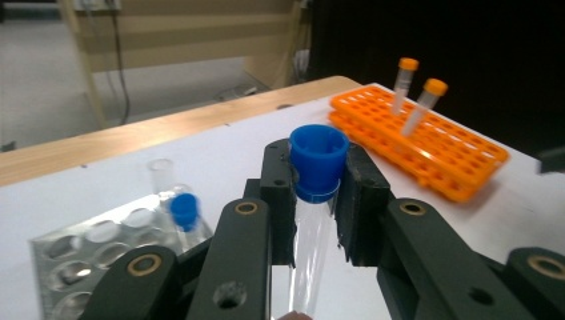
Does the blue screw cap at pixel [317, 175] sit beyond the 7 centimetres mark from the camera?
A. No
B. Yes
B. Yes
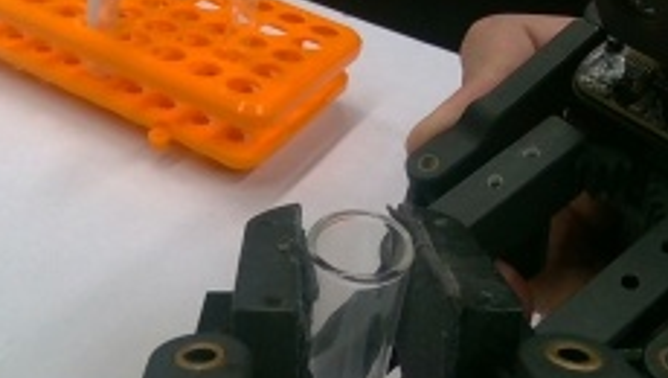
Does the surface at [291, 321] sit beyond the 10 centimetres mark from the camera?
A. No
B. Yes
A. No
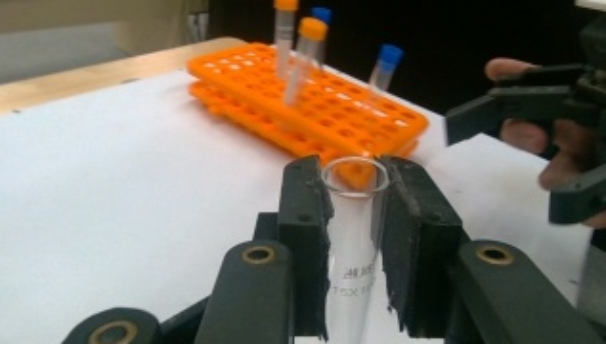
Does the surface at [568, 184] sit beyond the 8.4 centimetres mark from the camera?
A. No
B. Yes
B. Yes
